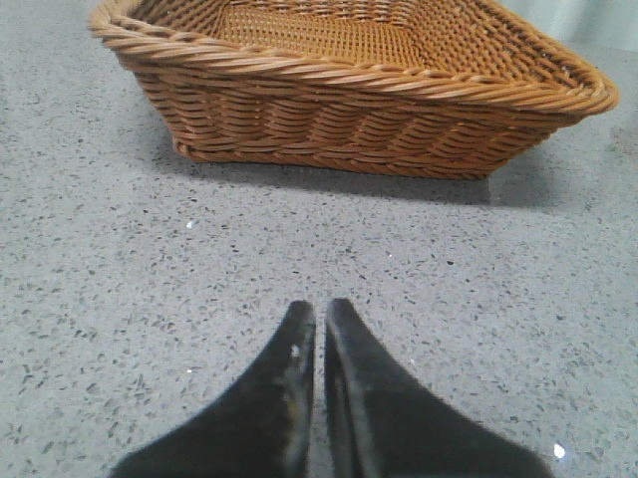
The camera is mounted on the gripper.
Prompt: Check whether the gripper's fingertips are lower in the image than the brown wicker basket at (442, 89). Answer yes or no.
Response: Yes.

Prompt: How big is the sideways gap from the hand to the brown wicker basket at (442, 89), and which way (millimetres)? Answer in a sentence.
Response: The left/right displacement of the brown wicker basket at (442, 89) relative to the tool tip is 52 mm right.

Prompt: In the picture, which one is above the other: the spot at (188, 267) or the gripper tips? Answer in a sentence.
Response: In the picture, the spot at (188, 267) is above the gripper tips.

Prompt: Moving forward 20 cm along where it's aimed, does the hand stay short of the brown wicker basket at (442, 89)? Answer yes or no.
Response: No.

